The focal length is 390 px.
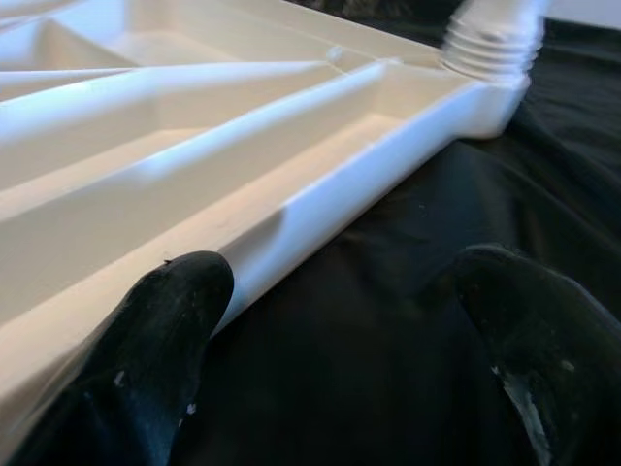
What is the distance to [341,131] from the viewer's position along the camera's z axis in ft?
0.686

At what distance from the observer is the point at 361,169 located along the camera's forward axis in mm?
154

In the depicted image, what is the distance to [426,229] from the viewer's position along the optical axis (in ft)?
0.568

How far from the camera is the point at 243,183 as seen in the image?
0.164 m

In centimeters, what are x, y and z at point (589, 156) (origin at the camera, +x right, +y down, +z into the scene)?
(14.0, -3.5, 19.7)

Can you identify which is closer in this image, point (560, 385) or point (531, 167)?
point (560, 385)

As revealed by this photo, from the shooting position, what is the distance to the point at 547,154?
20.8cm

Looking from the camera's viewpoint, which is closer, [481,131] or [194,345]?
[194,345]

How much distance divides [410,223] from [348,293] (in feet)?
0.162

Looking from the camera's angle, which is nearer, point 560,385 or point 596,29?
point 560,385

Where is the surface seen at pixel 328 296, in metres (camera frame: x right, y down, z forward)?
(0.007, 0.025, 0.143)

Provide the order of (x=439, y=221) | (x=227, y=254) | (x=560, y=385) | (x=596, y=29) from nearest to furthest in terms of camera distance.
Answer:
(x=560, y=385) → (x=227, y=254) → (x=439, y=221) → (x=596, y=29)

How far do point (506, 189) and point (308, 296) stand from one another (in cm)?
11.7

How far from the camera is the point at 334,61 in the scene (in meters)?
0.250

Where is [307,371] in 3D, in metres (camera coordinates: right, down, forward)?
(-0.001, 0.043, 0.119)

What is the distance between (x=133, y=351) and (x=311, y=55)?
0.237m

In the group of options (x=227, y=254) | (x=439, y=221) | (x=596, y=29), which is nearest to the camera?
(x=227, y=254)

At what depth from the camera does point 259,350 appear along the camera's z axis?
0.124 metres

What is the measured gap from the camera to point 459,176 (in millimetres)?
202

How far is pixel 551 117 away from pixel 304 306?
0.198 meters

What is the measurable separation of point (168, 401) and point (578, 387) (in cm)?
6.6

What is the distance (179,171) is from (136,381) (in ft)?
0.303

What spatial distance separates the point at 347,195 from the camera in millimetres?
153
